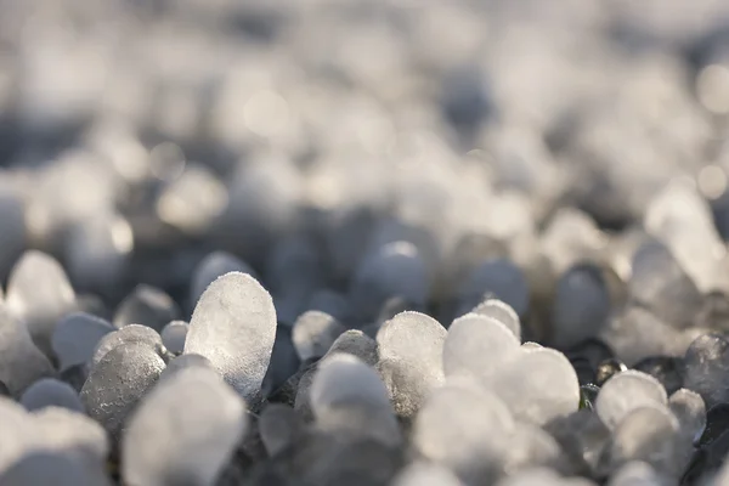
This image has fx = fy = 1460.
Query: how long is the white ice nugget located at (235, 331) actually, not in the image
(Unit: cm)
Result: 3.0 cm.
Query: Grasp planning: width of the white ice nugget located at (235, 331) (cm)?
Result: 2.0 cm.
